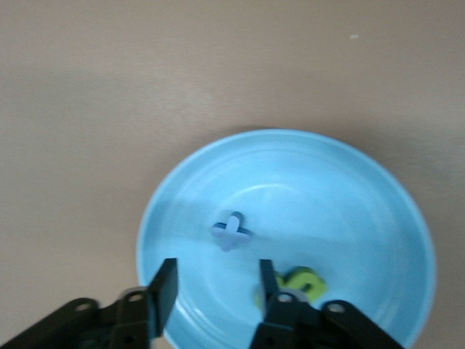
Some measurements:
fingertip distance (the blue plate located at (322, 209)): 90 mm.
